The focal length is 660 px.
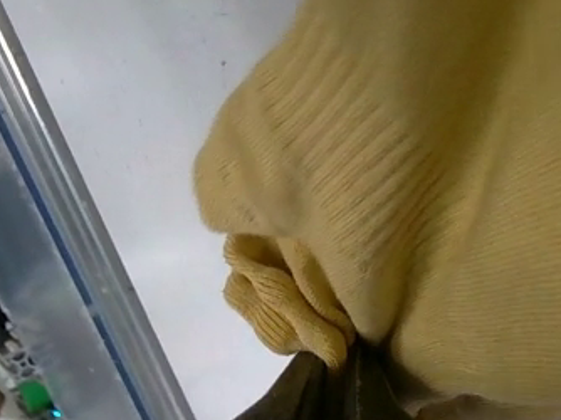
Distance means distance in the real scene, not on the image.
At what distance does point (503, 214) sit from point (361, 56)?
0.029m

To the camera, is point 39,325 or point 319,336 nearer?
point 319,336

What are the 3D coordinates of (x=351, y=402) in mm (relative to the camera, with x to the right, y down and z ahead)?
(11, 31, 103)

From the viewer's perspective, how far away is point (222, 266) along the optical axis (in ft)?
0.670

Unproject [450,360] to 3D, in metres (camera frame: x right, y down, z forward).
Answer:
(0.025, 0.022, 0.094)

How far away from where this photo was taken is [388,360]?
0.117 metres

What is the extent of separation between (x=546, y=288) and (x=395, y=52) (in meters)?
0.036

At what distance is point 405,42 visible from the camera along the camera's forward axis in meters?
0.086

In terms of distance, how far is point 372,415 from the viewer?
0.096 meters

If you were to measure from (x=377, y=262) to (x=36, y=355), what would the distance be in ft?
2.299

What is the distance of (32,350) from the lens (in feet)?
2.341

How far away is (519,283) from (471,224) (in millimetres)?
12

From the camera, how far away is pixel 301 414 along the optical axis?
0.098 metres

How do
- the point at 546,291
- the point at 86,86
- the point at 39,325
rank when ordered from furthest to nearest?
the point at 39,325 → the point at 86,86 → the point at 546,291

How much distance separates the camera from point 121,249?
290mm

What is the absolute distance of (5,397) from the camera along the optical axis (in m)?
0.951

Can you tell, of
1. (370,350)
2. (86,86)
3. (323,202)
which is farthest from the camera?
(86,86)

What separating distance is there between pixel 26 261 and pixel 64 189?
0.655 feet

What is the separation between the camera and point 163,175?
215 mm

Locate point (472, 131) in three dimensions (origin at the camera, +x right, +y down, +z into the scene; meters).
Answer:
(0.026, -0.010, 0.087)

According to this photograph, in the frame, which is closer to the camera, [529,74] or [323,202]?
[529,74]

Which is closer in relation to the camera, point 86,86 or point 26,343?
point 86,86

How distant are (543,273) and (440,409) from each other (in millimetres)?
50
